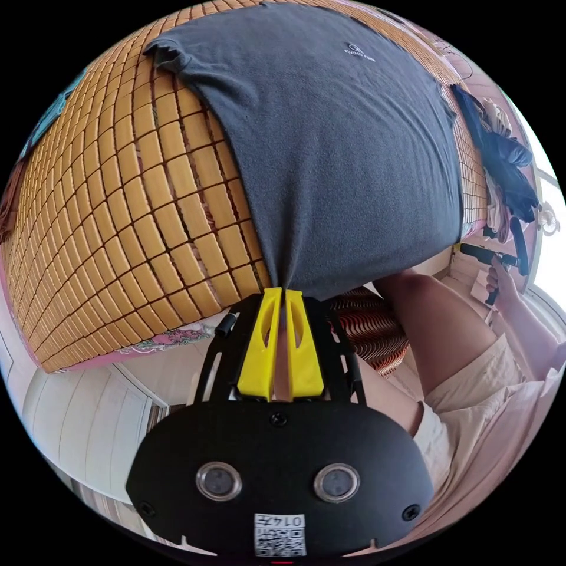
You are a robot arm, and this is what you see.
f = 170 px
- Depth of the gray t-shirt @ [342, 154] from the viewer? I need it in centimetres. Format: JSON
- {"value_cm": 13.4}
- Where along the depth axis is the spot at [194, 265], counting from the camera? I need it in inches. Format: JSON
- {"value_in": 5.7}
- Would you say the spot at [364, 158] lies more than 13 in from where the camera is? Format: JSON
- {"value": false}
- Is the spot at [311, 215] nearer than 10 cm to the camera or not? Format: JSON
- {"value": false}
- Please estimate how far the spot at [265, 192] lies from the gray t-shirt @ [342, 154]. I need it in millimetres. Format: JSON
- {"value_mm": 96}
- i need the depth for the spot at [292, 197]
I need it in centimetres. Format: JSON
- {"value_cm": 13.9}
